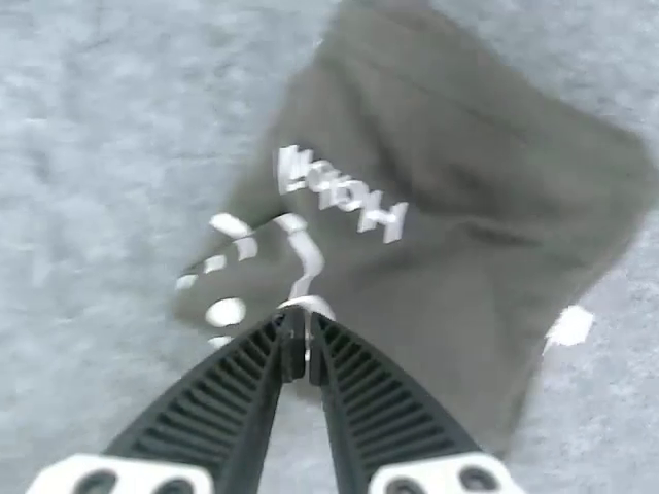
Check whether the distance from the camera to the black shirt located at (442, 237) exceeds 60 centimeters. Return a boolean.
false
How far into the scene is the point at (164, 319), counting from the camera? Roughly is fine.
26 centimeters
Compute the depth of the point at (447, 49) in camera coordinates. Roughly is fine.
25 centimeters
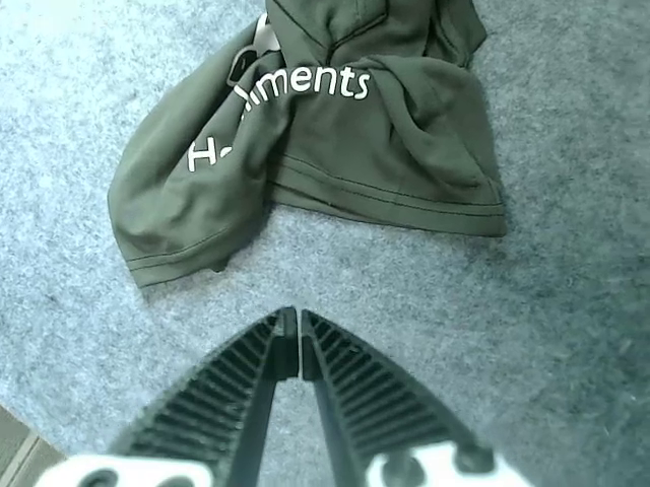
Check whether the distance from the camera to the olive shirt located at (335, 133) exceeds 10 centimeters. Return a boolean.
true
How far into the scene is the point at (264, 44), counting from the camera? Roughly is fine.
27 centimeters
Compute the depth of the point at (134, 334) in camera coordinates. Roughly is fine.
29 centimeters
